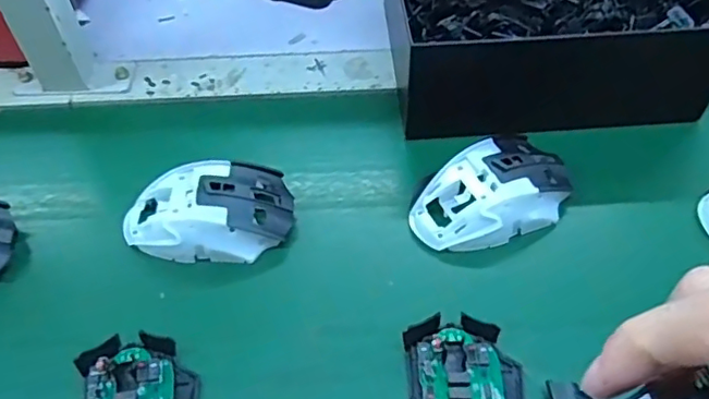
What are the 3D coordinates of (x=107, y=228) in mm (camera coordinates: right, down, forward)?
(-176, 21, 445)

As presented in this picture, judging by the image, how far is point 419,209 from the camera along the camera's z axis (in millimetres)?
432

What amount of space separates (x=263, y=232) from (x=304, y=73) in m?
0.181

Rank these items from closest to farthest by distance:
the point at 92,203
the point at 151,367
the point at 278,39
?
the point at 151,367 → the point at 92,203 → the point at 278,39

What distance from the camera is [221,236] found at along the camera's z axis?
410 millimetres

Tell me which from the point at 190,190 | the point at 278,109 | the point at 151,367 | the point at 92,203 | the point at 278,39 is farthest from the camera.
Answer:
the point at 278,39

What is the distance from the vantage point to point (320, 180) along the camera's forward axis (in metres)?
0.465

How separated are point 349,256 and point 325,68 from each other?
0.653 feet

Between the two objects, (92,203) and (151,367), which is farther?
(92,203)

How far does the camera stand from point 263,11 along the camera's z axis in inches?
23.73

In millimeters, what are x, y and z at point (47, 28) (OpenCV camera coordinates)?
(-232, -129, 476)

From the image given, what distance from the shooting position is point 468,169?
0.428 metres

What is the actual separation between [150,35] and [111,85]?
0.075 m

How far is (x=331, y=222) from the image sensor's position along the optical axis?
438mm

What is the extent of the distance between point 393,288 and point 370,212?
2.54 inches

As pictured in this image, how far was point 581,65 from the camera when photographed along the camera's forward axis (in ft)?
1.481

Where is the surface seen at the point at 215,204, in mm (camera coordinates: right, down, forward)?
(-92, 3, 412)

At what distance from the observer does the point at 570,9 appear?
484 millimetres

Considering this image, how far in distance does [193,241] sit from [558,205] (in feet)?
0.827

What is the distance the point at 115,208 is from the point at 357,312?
198 mm

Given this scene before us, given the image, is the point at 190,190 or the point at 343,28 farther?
the point at 343,28

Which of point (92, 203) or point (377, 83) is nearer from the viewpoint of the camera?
point (92, 203)

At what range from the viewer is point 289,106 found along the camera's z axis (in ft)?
1.697
